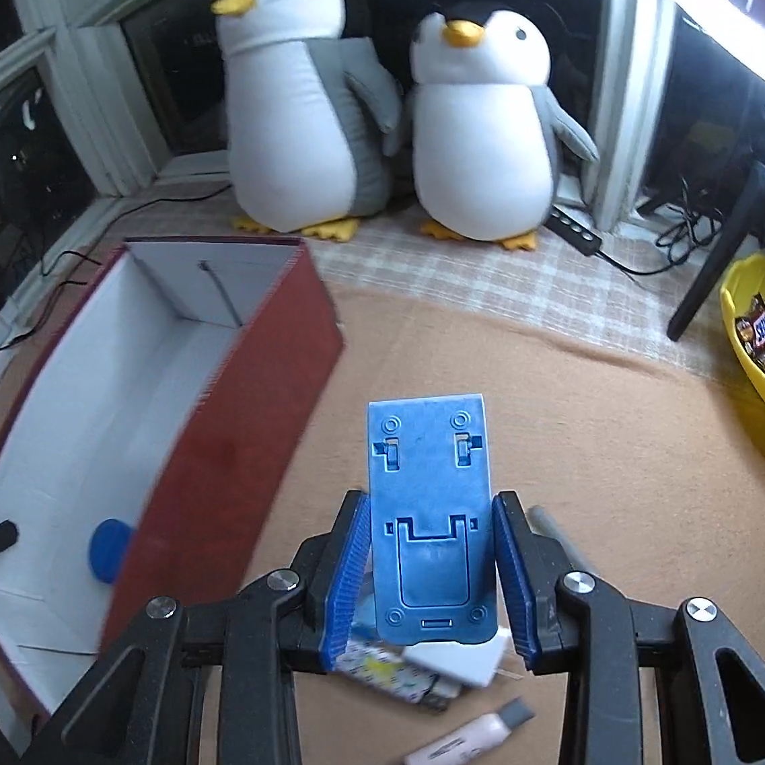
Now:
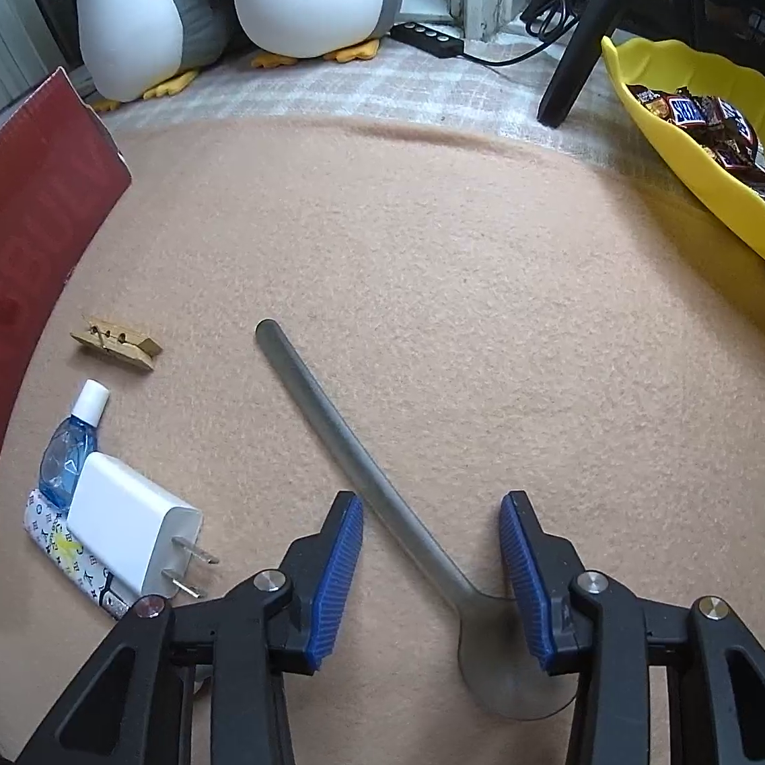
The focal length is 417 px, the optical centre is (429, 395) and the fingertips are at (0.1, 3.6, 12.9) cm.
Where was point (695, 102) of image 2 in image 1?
out of view
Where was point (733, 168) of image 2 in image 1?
out of view
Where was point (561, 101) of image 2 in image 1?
[686, 321]
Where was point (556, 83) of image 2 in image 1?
[684, 310]
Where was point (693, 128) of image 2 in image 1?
out of view
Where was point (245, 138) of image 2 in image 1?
[457, 331]
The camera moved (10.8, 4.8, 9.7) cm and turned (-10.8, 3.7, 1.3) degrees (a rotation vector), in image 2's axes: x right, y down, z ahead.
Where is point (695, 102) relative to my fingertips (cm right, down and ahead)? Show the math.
Match in image 1: out of view, so can't triangulate
Depth: about 15.9 cm
Right of the camera: about 15.5 cm
Down from the camera: about -17.1 cm
Offset = (right, down, depth) - fingertips = (15.5, -17.1, 15.9) - (0.1, 3.6, 12.9) = (15.4, -20.7, 3.0) cm
Between the fingers? no
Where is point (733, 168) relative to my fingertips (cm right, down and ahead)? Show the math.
Match in image 1: out of view, so can't triangulate
Depth: about 14.8 cm
Right of the camera: about 15.7 cm
Down from the camera: about -11.8 cm
Offset = (right, down, depth) - fingertips = (15.7, -11.8, 14.8) - (0.1, 3.6, 12.9) = (15.6, -15.4, 1.9) cm
Between the fingers? no
